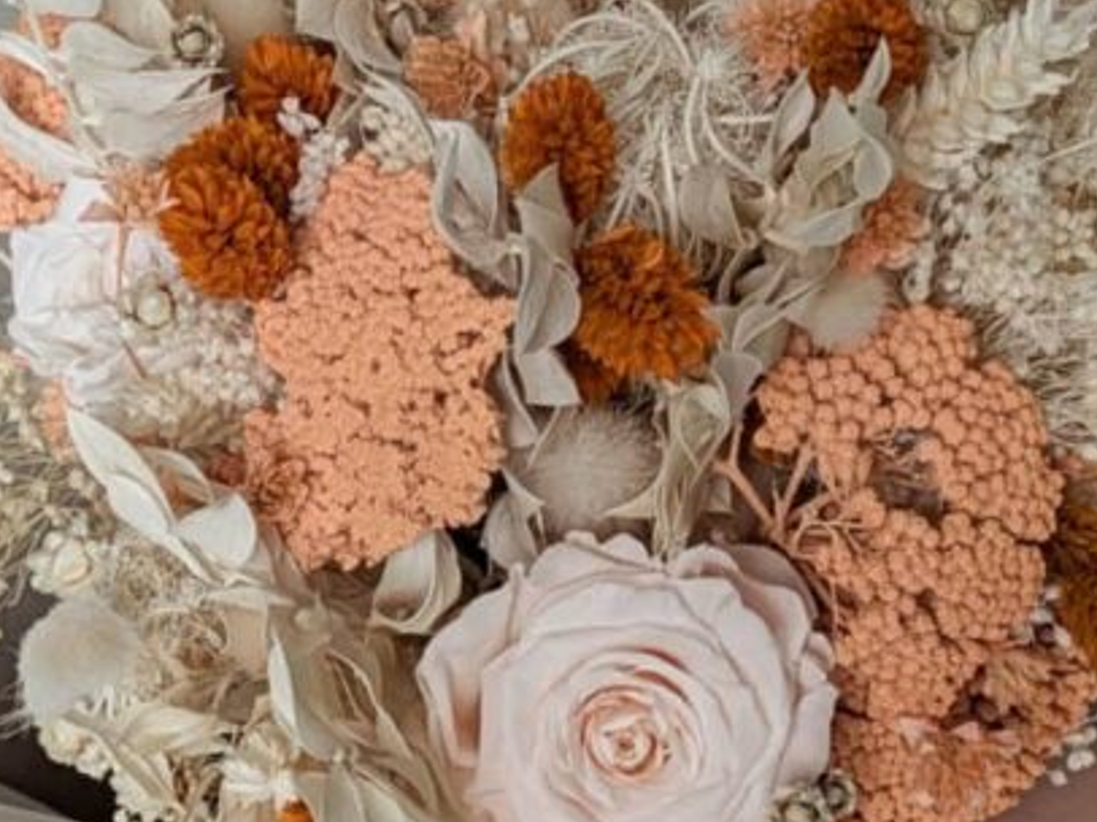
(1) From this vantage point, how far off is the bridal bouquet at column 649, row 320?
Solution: I'd say 66.3 cm.
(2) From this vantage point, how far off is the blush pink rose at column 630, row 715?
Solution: I'd say 66.9 cm.
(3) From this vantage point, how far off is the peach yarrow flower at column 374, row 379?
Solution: I'd say 67.3 cm.
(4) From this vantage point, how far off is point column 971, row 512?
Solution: I'd say 69.0 cm.
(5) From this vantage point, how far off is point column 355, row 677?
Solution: I'd say 69.7 cm.
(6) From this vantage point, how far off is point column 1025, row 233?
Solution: I'd say 68.6 cm.
